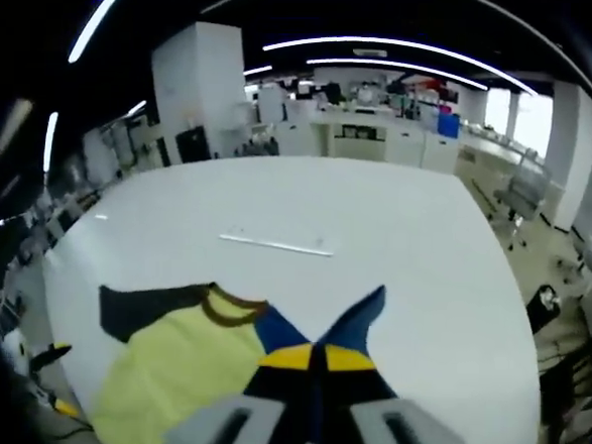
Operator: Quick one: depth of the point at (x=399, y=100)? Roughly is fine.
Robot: Roughly 176 inches
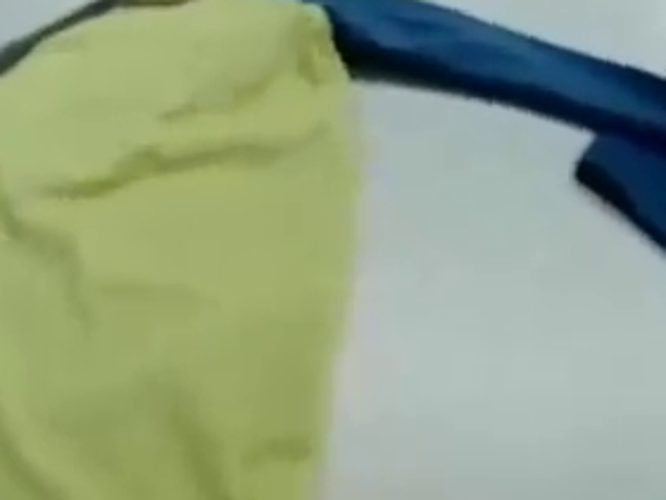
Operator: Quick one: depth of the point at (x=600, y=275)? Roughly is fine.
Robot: Roughly 7 inches
